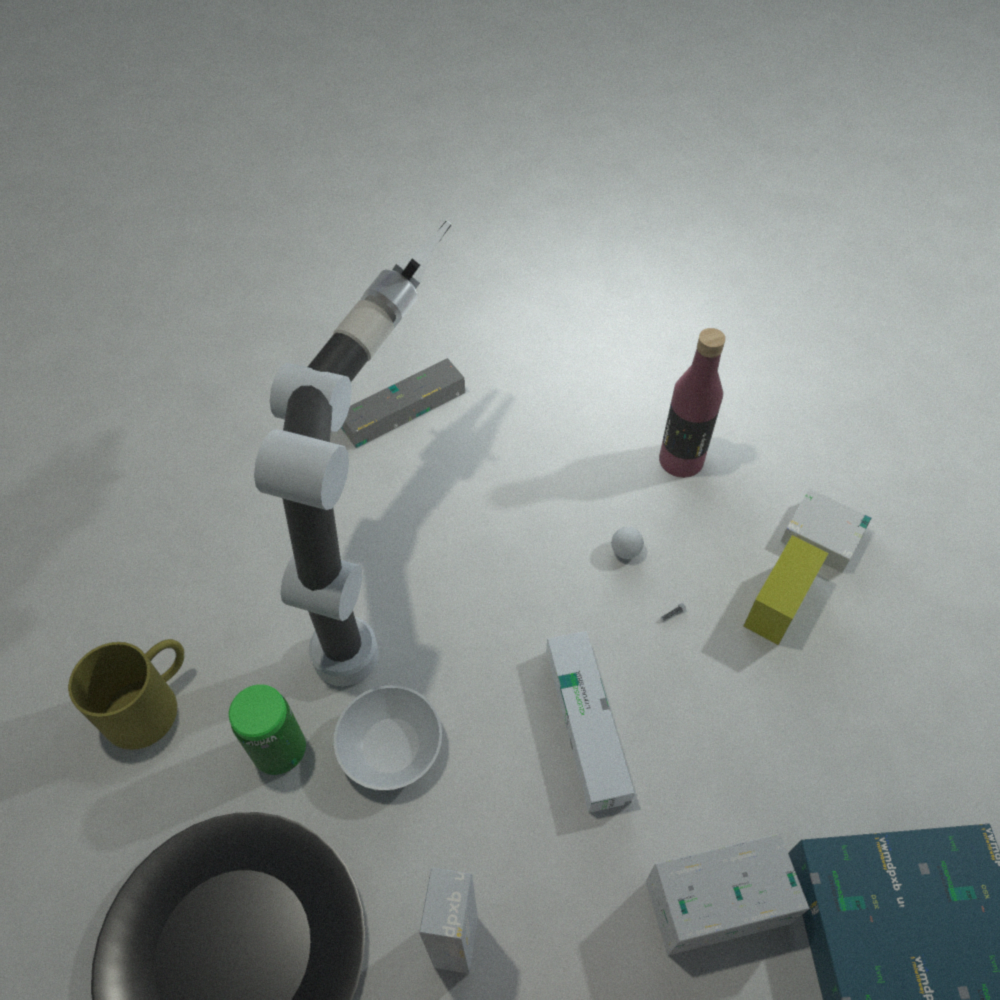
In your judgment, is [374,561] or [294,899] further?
[374,561]

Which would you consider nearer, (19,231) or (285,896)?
(285,896)

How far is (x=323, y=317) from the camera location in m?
1.412

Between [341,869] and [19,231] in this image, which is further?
[19,231]

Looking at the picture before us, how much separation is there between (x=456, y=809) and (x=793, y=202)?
1.122 metres

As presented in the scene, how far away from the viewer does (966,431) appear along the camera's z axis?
4.201ft

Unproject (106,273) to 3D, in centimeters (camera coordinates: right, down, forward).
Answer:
(-61.4, -35.3, 146.9)

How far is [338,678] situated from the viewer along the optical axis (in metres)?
1.056

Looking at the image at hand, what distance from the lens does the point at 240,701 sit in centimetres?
94.6

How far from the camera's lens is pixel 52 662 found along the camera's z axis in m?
1.098

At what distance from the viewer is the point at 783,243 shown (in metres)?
1.497

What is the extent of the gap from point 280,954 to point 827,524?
781mm

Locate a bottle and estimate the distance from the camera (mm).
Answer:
[694, 409], 1127 mm

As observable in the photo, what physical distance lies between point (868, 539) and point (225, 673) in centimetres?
80.1

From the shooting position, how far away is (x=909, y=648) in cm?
110.0

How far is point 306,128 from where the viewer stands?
5.503 feet

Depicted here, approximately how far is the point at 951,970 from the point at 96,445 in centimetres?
116.1

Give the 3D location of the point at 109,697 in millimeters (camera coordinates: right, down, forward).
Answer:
(-441, 223, 1064)
